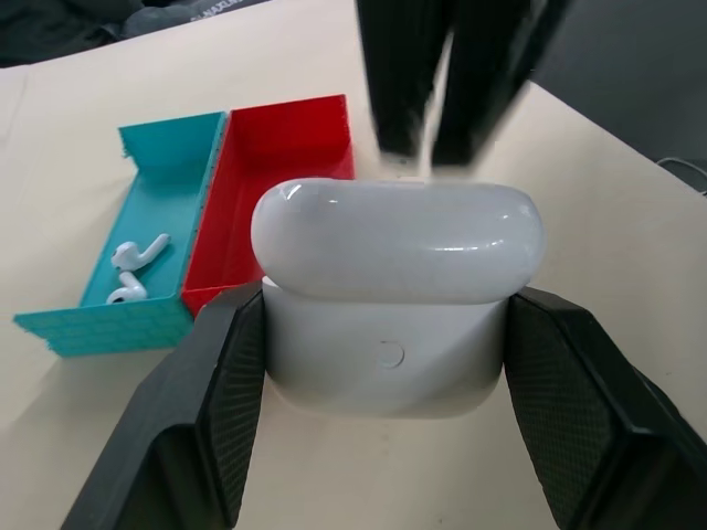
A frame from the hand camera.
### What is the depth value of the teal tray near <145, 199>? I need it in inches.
13.9

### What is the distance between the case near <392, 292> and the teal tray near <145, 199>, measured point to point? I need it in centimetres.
33.2

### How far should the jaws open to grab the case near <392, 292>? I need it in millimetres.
48

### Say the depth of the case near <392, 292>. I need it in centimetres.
7.9

